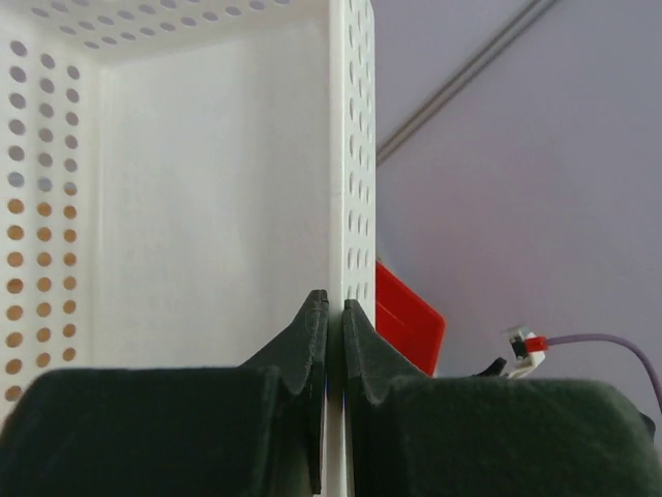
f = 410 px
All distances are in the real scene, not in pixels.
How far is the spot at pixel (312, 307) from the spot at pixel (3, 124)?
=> Around 22.1 cm.
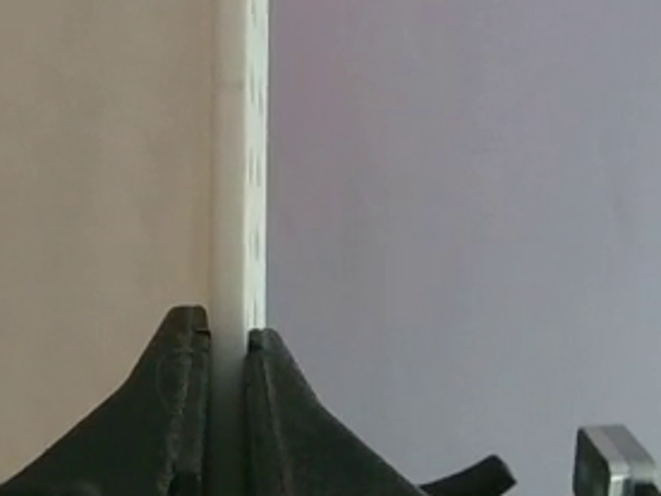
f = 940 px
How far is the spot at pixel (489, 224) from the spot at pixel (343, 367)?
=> Around 18.2 cm.
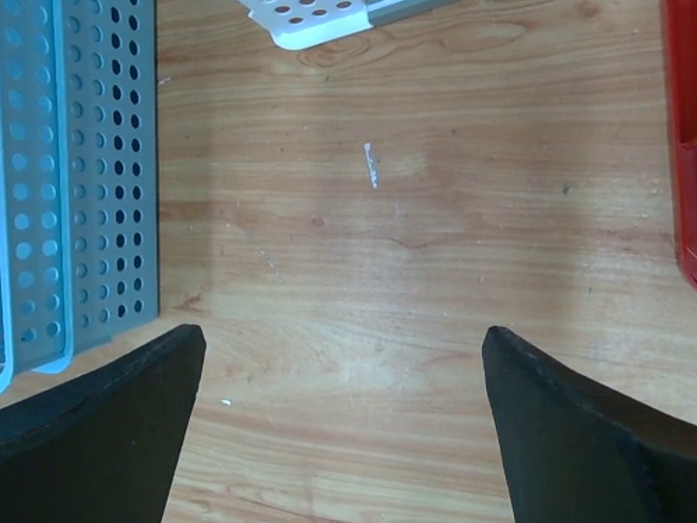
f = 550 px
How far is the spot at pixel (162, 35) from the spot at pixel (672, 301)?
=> Around 34.3 cm.
